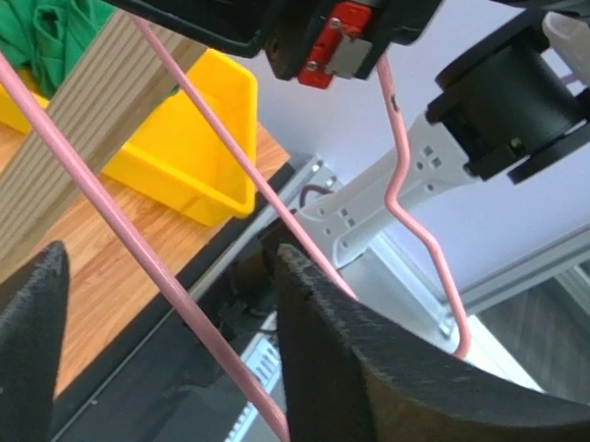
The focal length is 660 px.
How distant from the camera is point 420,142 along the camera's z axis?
1.641ft

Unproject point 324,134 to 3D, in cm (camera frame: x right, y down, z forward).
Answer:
(3.8, -12.4, 96.1)

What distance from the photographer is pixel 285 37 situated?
5.34 inches

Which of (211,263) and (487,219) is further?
(487,219)

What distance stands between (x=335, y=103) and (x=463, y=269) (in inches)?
11.42

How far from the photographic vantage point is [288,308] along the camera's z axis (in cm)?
12.6

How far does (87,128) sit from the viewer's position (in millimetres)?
327

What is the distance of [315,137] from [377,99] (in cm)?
10.8

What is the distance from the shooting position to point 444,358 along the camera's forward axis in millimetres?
93

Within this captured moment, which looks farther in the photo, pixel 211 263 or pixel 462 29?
pixel 462 29

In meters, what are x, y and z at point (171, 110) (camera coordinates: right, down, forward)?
(-0.157, -0.140, 0.818)

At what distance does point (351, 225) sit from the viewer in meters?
0.585

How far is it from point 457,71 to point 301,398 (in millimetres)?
387

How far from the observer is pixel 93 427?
0.545 meters

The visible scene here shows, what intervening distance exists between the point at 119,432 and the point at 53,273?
0.482 meters

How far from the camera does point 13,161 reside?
1.225 feet

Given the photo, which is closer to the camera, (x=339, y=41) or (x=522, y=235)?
(x=339, y=41)
